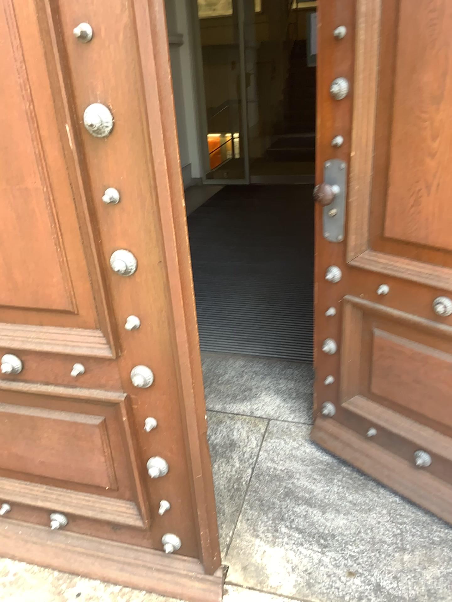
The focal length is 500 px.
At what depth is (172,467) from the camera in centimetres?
138

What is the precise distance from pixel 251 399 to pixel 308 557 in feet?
2.81

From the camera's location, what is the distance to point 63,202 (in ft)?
3.71

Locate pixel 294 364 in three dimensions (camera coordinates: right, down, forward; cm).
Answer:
(37, 37, 266)

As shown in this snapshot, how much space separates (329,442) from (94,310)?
3.95ft

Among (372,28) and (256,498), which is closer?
(372,28)

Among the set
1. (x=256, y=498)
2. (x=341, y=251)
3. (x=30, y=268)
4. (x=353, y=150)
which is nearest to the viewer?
(x=30, y=268)

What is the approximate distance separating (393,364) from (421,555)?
0.61 meters

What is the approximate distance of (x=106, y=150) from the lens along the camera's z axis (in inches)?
40.7

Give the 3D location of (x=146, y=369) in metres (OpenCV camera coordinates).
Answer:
(-0.20, 0.19, 1.26)

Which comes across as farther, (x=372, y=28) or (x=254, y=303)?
(x=254, y=303)

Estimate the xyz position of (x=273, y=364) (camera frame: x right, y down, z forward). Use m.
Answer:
(0.25, 0.37, 2.66)

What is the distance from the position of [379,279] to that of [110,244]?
924 millimetres

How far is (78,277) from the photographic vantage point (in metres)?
1.22

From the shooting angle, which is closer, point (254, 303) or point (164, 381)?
point (164, 381)

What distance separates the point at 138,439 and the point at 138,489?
195 mm

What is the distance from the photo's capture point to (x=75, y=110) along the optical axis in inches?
40.0

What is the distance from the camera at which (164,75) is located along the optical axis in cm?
92

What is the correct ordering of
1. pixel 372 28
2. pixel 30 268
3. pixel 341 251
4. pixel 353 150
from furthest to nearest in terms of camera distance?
pixel 341 251, pixel 353 150, pixel 372 28, pixel 30 268

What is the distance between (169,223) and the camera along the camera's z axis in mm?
1032

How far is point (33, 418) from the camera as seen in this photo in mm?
1472

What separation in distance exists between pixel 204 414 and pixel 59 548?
860 mm

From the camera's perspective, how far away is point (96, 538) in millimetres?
1599
